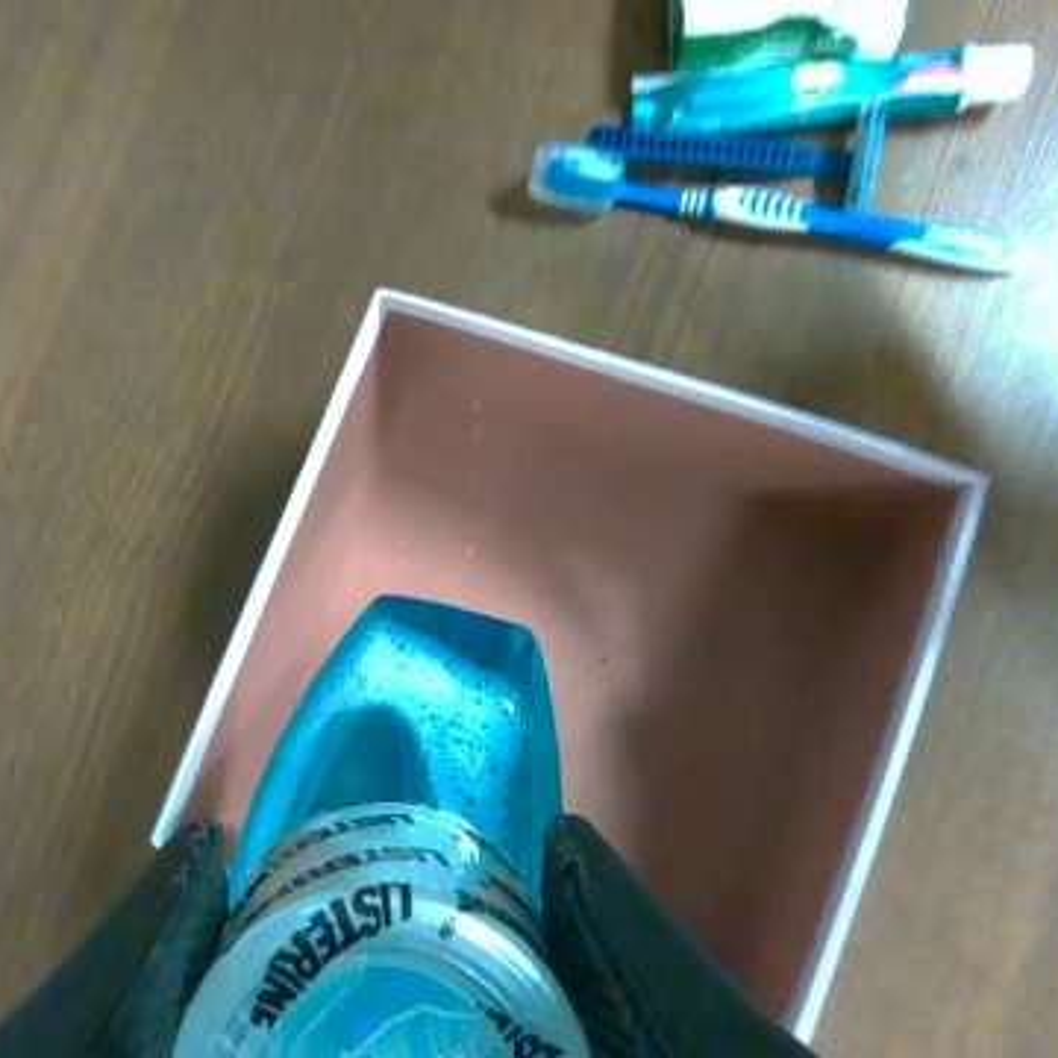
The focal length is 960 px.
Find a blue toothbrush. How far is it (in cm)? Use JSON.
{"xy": [577, 180], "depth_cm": 39.1}
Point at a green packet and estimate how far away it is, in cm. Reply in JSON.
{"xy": [739, 45], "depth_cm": 38.1}
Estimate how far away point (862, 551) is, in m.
0.349
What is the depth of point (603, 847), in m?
0.086
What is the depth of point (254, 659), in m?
0.316
